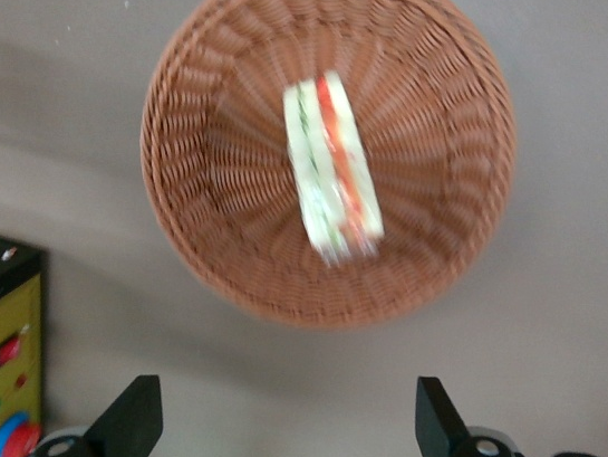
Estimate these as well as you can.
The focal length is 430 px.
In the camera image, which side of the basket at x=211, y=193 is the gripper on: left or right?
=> right
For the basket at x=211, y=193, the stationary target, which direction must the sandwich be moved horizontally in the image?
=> left
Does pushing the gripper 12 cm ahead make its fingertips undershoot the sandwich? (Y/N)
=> Y
